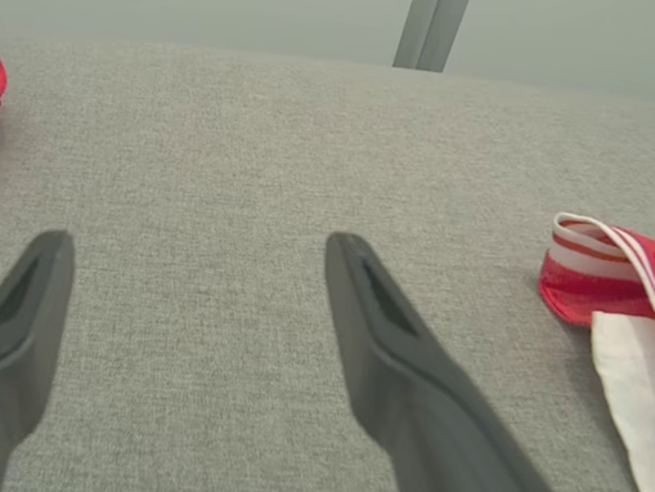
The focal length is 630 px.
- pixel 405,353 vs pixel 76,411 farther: pixel 76,411
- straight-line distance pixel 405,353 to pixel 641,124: 43.5 cm
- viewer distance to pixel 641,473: 22.7 cm
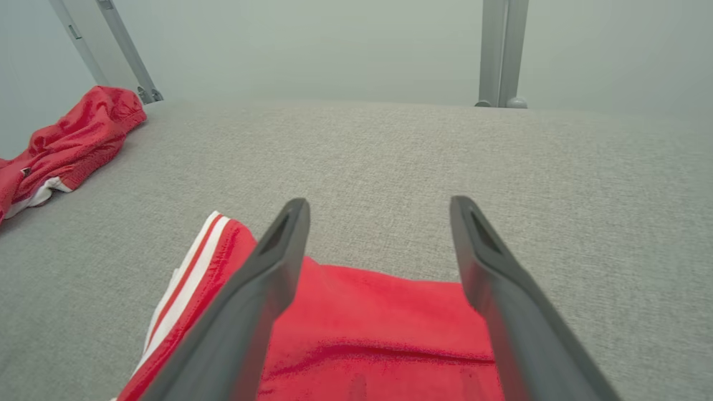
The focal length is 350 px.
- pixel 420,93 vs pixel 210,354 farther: pixel 420,93
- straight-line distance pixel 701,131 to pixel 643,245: 17.8 cm
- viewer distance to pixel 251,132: 42.3 cm
